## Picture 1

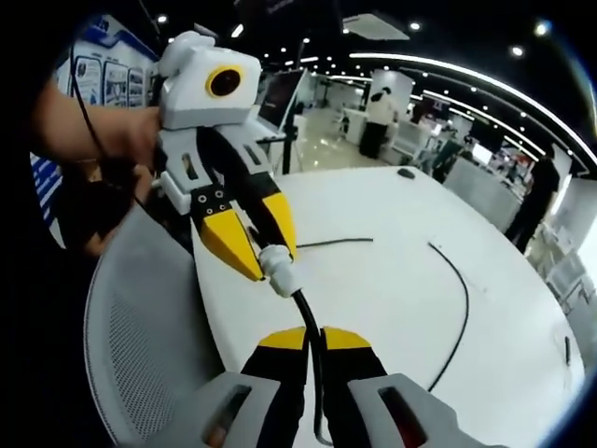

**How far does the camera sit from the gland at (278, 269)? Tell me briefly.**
About 0.4 feet from the camera.

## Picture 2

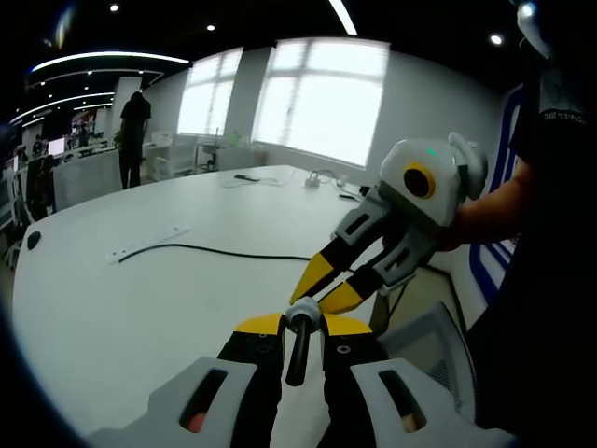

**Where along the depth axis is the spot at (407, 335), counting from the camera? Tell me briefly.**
Roughly 0.9 feet from the viewpoint.

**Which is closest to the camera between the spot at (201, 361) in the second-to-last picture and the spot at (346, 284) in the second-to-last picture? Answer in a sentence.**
The spot at (201, 361) in the second-to-last picture is closer.

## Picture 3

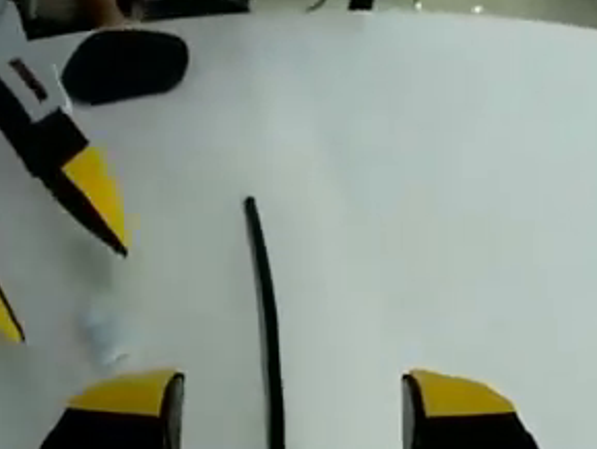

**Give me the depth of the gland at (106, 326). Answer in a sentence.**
I'd estimate 0.7 feet.

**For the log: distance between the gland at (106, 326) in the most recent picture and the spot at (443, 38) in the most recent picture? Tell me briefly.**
Straight line: 1.2 feet.

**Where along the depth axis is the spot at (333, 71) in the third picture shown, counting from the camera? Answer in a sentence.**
The depth is 1.1 feet.

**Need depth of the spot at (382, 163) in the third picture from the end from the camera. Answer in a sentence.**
The spot at (382, 163) in the third picture from the end sits about 11.1 feet away.

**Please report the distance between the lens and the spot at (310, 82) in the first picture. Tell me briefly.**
Maybe 14.6 feet.

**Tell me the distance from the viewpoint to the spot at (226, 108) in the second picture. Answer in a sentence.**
Its depth is about 9.6 feet.

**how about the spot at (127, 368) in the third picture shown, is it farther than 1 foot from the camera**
no

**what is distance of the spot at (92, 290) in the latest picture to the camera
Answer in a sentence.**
It's roughly 0.7 feet from the lens.

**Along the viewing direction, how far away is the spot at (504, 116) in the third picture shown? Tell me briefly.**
1.1 feet or so.

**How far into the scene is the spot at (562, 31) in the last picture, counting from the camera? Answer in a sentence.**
I'd estimate 1.5 feet.

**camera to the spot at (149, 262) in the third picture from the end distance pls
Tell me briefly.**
Estimated at 0.8 feet.

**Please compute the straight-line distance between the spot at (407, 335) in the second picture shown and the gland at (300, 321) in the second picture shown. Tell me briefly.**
Around 0.9 feet, point to point.

